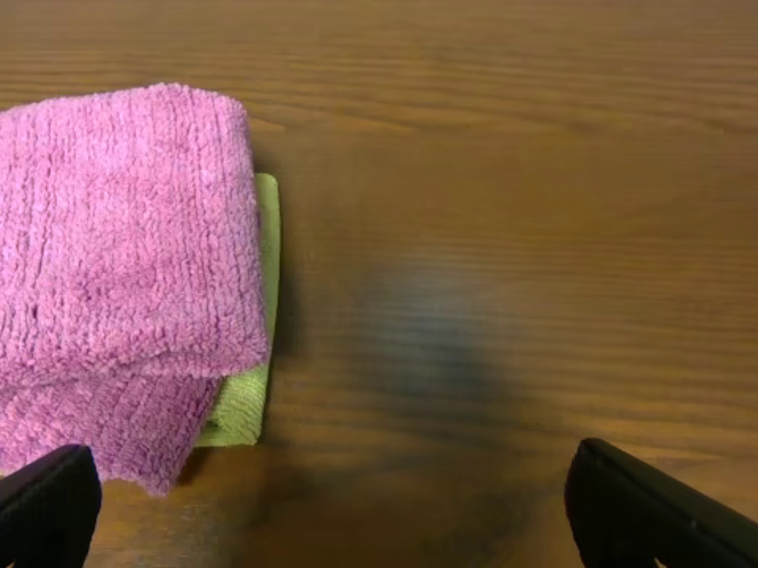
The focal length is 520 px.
What's the spacing between the jaw tips and the purple cloth near (40, 289)?
4.5 inches
Compute the lateral displacement of the green cloth near (232, 428) from the center of the fingertips.
left: 1.3 inches
find the forward offset of the green cloth near (232, 428) from the fingertips along the approach axis
2.9 inches
